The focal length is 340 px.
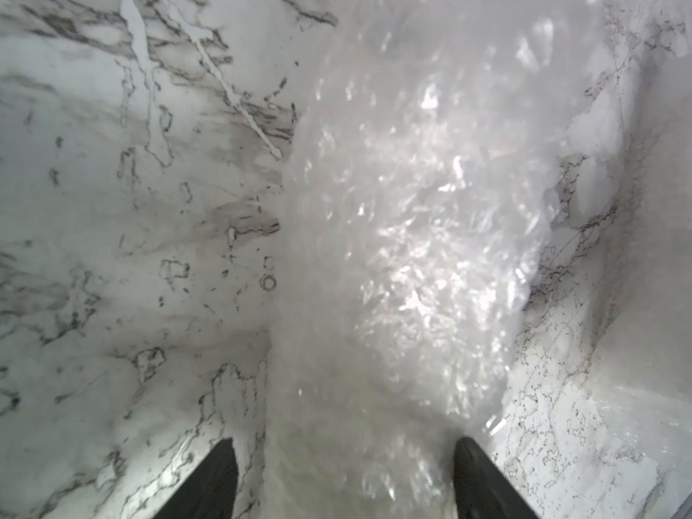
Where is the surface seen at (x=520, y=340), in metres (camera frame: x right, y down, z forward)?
(0.112, 0.049, 0.221)

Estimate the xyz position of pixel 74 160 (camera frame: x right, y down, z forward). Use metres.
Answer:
(-0.076, -0.026, 0.091)

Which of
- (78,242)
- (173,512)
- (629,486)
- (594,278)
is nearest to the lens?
(173,512)

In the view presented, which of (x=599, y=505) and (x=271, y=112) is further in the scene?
(x=599, y=505)

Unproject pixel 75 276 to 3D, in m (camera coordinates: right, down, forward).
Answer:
(-0.076, 0.005, 0.092)

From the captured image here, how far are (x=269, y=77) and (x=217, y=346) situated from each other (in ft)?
0.299

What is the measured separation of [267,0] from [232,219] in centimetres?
7.4

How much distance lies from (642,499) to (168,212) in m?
0.512

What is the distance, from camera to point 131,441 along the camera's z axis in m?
0.101

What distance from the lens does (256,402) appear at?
12.2cm

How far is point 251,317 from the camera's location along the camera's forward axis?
4.74 inches

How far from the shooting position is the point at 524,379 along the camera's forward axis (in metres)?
0.225

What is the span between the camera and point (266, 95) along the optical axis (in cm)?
12.0

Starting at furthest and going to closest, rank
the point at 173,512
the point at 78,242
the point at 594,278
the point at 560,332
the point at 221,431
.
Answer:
the point at 594,278 > the point at 560,332 > the point at 221,431 > the point at 78,242 > the point at 173,512

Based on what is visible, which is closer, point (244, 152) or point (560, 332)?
point (244, 152)

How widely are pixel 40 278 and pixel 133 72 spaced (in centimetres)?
6.1

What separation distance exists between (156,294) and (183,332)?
0.57 inches

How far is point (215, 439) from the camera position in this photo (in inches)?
4.52

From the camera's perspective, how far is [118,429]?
0.099 m

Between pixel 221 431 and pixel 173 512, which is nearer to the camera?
pixel 173 512

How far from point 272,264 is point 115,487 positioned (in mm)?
80

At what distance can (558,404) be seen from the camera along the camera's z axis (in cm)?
25.1

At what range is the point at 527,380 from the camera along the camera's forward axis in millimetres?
227
